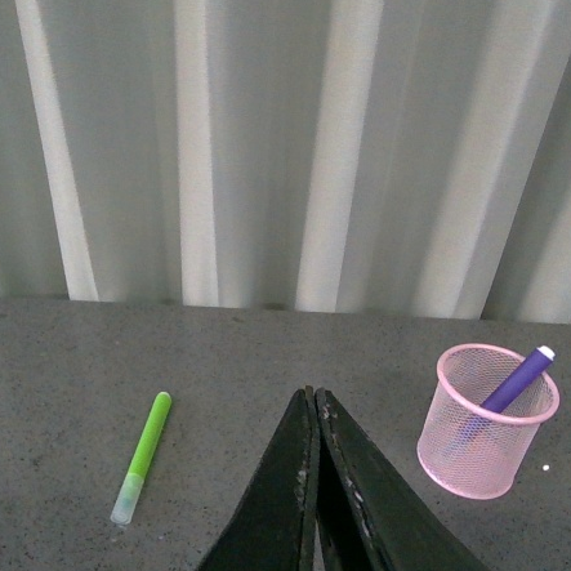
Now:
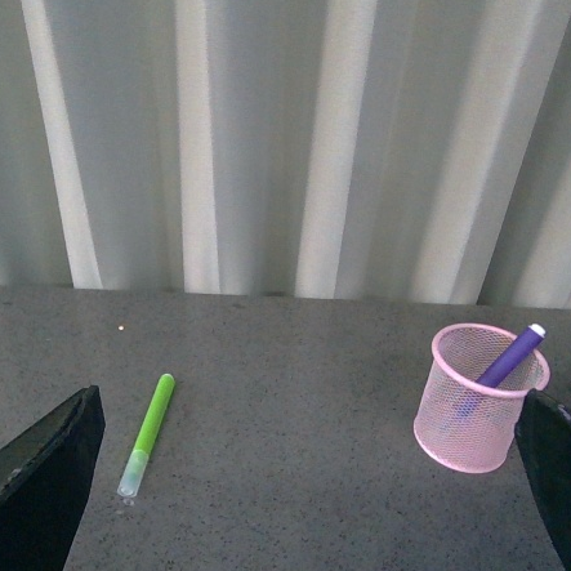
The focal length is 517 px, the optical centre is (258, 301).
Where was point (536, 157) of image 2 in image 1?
[543, 170]
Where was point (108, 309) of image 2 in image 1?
[104, 323]
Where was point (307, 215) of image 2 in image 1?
[308, 227]
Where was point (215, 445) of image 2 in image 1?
[213, 468]
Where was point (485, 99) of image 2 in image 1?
[491, 111]
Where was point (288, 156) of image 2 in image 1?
[289, 167]
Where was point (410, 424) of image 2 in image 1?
[413, 446]
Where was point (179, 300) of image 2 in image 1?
[177, 314]
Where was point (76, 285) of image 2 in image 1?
[72, 297]
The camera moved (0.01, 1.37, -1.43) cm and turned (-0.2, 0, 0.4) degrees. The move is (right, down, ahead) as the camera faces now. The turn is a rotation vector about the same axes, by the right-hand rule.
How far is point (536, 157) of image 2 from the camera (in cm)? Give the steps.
In image 1: (543, 170)
Lens distortion: small
Without the rotation = (543, 170) rotated by (0.2, 0, -0.4) degrees = (542, 166)
Shift in y = 166 - 157 = 9 px, too small to triangulate
Depth by eye ≈ 60.3 cm
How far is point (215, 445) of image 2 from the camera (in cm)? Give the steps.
In image 1: (213, 468)
Lens distortion: small
Without the rotation = (213, 468) rotated by (0.2, 0, -0.4) degrees = (214, 466)
Shift in y = 466 - 445 = 21 px
Pixels from centre = 466 - 301 = 165 px
Depth = (focal length * move down - pixels from centre * move ahead) / shift = (517 * 1.37 - 165 * (-1.43)) / 21 = (708.29 - (-235.95)) / 21 = 944.24 / 21 = 45.0 cm
